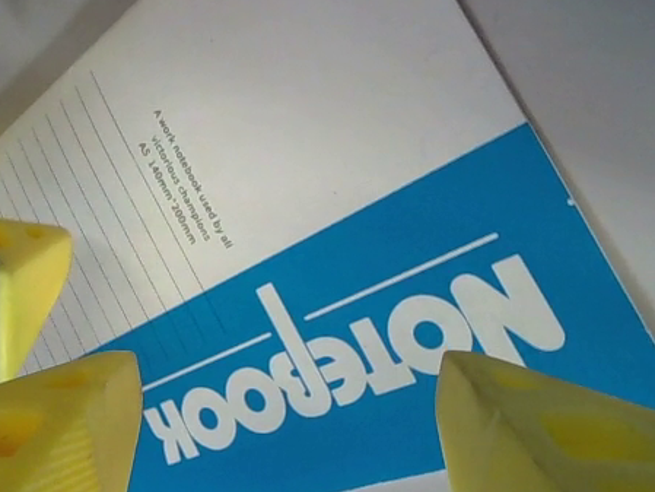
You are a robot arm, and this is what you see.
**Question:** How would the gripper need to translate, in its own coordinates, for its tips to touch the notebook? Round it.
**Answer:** 1 cm to the right, 1 cm up and 5 cm forward, relative to the hand.

